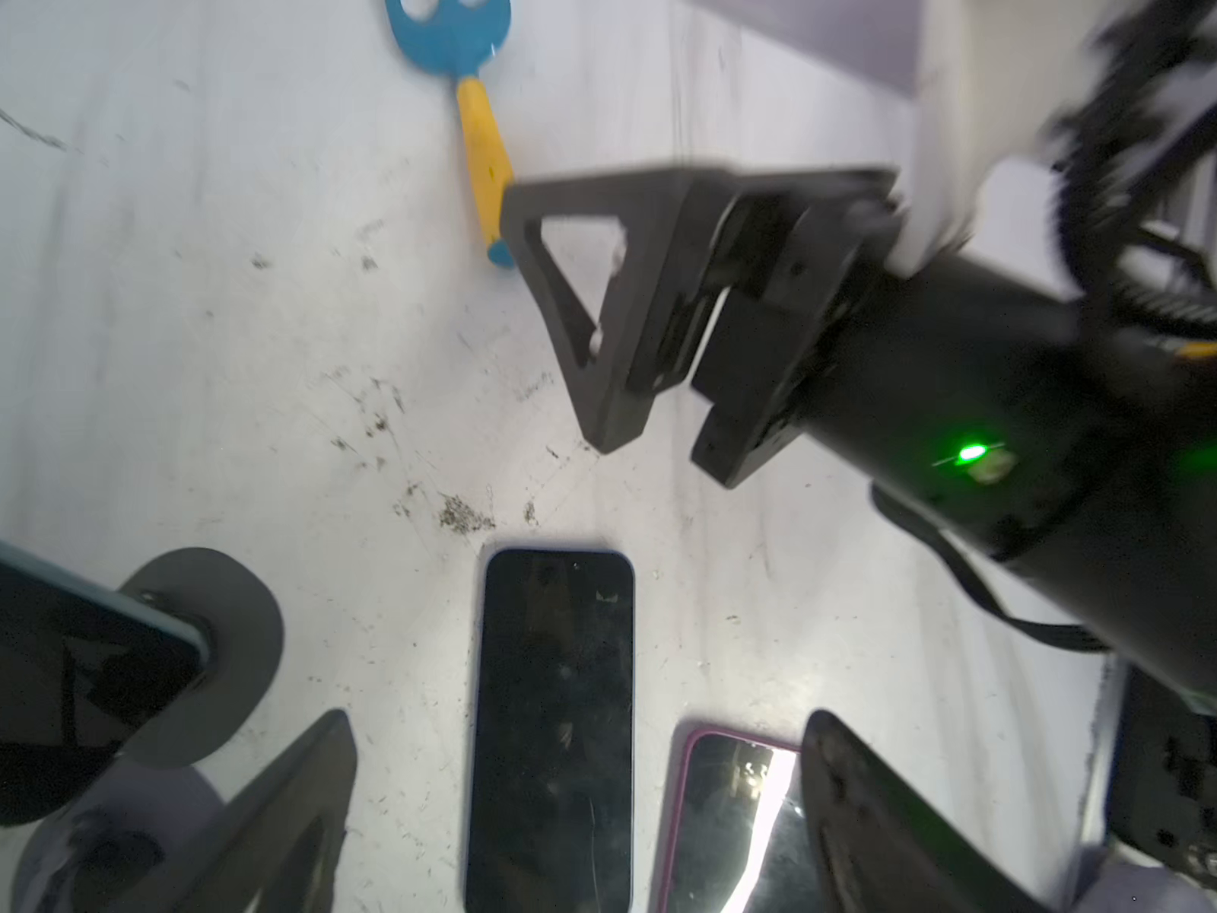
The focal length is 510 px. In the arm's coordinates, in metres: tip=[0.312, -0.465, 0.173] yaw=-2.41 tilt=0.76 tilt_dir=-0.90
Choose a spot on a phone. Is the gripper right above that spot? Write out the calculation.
Phone: pixel (554, 712)
Going straight down, the gripper lands at: (570, 663)
Error right in the image ≈ -0.007 m
Error up in the image ≈ -0.019 m
Image right, in the arm's axes = (cos(yaw), sin(yaw)) = (cos(-2.41), sin(-2.41)) = (-0.744, -0.668)
Image up, in the arm's axes = (-sin(yaw), cos(yaw)) = (0.668, -0.744)
Move = error right * image right + error up * image up = -0.007 * (-0.744, -0.668) + (-0.019) * (0.668, -0.744) = (-0.007, 0.019) m
New position = tip + move = (0.312, -0.465) + (-0.007, 0.019) = (0.305, -0.446) m
Distance to move = sqrt((-0.007)^2 + 0.019^2) = 0.02025 m
Lined up (within 0.02 m)? 0.02025 >= 0.02, so no
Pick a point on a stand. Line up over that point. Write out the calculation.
Stand: pixel (238, 631)
Going straight down, the gripper lands at: (570, 663)
Error right in the image ≈ -0.152 m
Error up in the image ≈ 0.014 m
Image right, in the arm's axes = (cos(yaw), sin(yaw)) = (cos(-2.41), sin(-2.41)) = (-0.744, -0.668)
Image up, in the arm's axes = (-sin(yaw), cos(yaw)) = (0.668, -0.744)
Move = error right * image right + error up * image up = -0.152 * (-0.744, -0.668) + 0.014 * (0.668, -0.744) = (0.122, 0.091) m
New position = tip + move = (0.312, -0.465) + (0.122, 0.091) = (0.434, -0.374) m
Distance to move = sqrt(0.122^2 + 0.091^2) = 0.152 m
Lined up before the move (within 0.02 m)? 0.152 >= 0.02, so no
